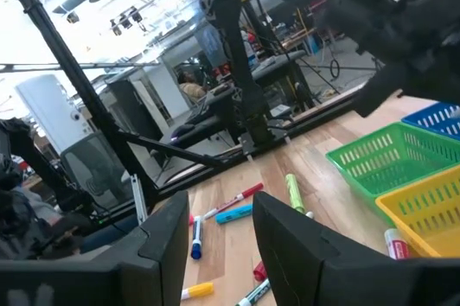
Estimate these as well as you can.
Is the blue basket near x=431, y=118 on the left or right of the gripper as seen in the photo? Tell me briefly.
Hmm, right.
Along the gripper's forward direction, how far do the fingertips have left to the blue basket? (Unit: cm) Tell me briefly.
Roughly 29.2 centimeters ahead of the tips.
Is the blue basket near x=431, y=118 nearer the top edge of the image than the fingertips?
Yes.
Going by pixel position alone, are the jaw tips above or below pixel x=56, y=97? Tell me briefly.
The jaw tips appear below pixel x=56, y=97 in the camera image.
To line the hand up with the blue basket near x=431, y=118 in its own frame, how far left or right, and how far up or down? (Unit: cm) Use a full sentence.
Move the gripper 32.6 centimeters to the right and 3.8 centimeters down.
